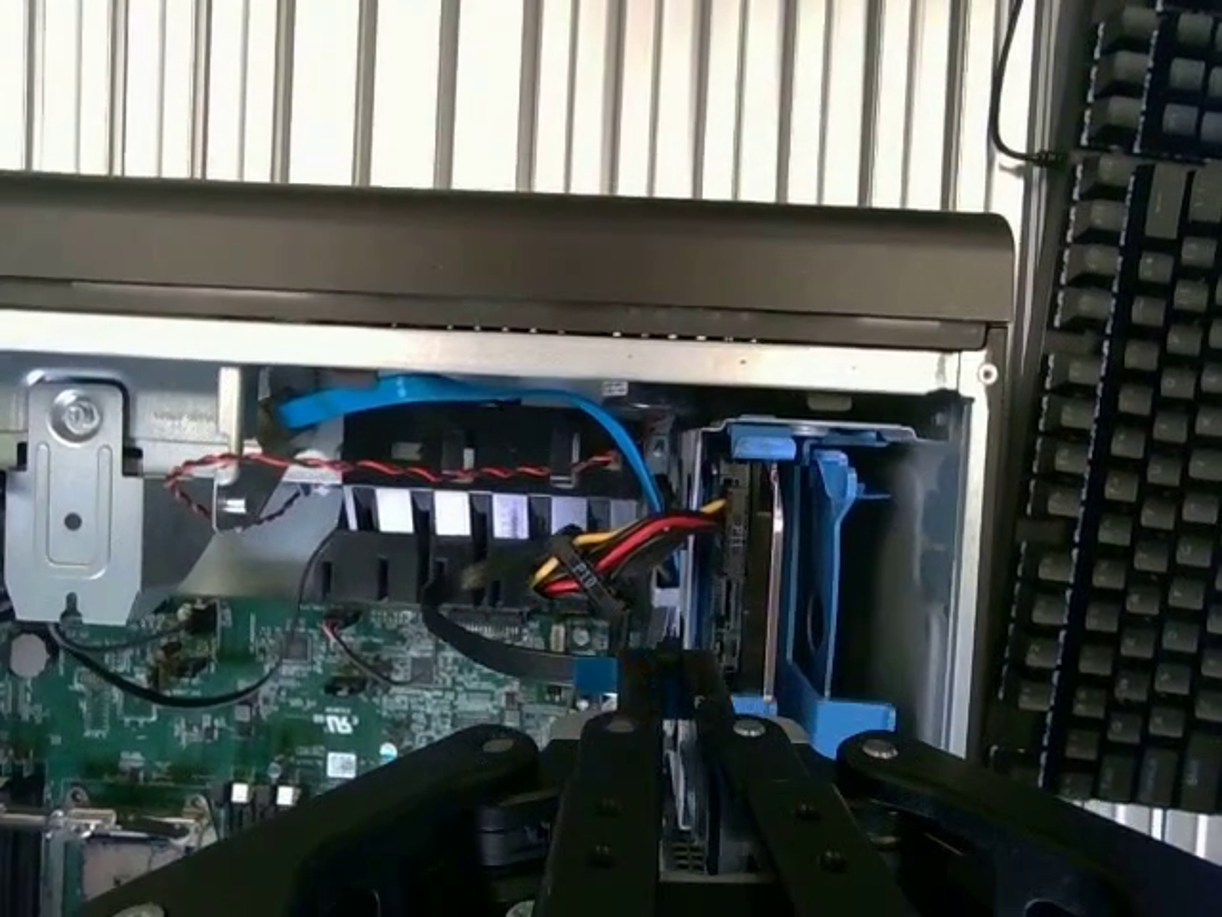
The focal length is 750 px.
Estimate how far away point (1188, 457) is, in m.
0.330
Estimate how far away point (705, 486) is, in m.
0.212
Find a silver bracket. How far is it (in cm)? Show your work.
Pixel: (73, 514)
Edge pixels: (73, 384), (73, 608)
Size in the image = 608 - 384 = 224 px
True size ≈ 7.9 cm
Depth = focal length * true size / size in the image = 750 * 7.9 / 224 = 26.5 cm
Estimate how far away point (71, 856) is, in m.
0.350
